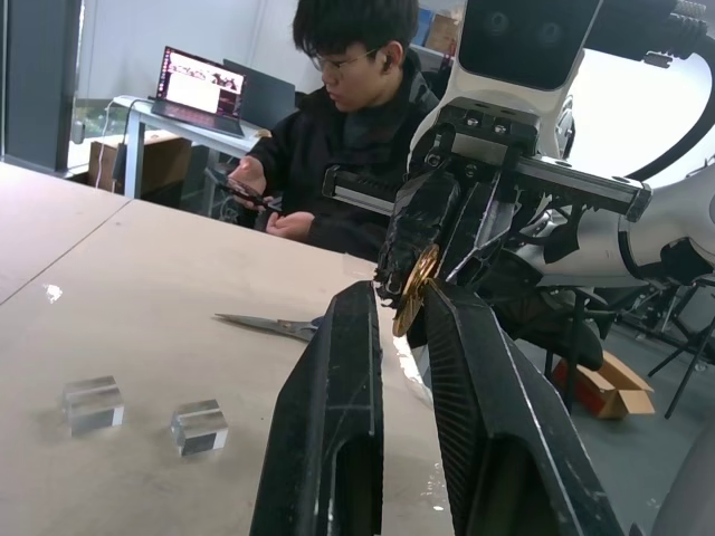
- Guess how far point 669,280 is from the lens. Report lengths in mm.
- I'd estimate 299 millimeters.
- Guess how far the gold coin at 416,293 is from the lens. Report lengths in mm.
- Estimated at 102 millimeters.
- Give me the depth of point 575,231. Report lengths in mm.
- Point 575,231 sits about 326 millimeters away.
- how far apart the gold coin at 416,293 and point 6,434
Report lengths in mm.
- Roughly 277 millimeters.
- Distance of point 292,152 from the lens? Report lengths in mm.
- Around 1031 millimeters.
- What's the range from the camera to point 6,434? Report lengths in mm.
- Close to 249 millimeters.
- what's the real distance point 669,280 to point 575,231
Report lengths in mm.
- About 69 millimeters, straight-line.
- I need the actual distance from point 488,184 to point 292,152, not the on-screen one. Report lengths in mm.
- It's about 943 millimeters.
